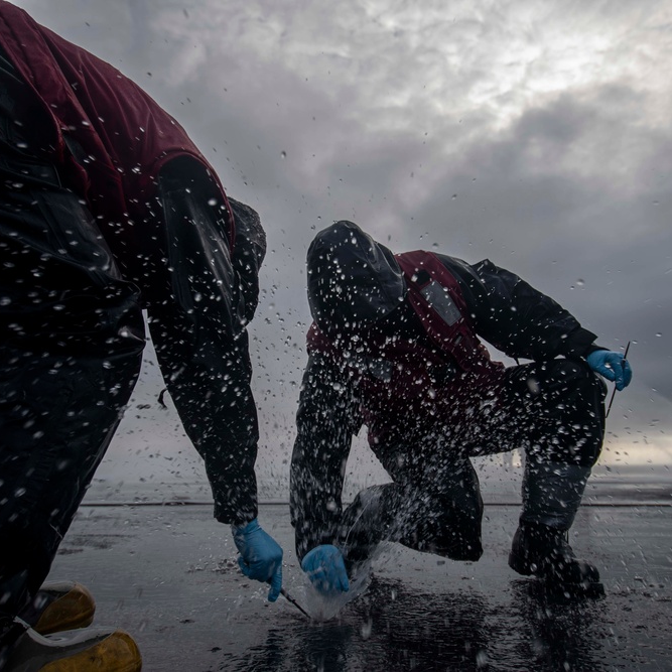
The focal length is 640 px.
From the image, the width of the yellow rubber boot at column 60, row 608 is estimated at 9 cm.
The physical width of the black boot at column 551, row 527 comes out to 14 cm.
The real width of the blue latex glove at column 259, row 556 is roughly 9 cm.
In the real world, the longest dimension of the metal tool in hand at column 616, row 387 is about 25 cm.
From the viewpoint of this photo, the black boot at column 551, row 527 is 165 cm away.
